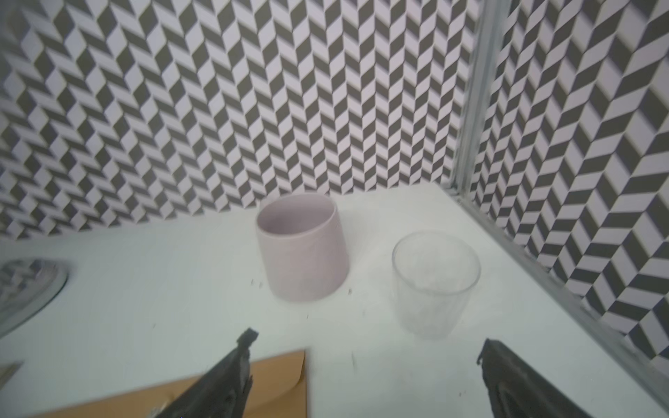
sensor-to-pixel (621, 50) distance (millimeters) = 218
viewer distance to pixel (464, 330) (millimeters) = 224
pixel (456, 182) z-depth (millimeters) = 468
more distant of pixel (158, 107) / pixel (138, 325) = pixel (158, 107)
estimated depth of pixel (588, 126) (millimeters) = 253
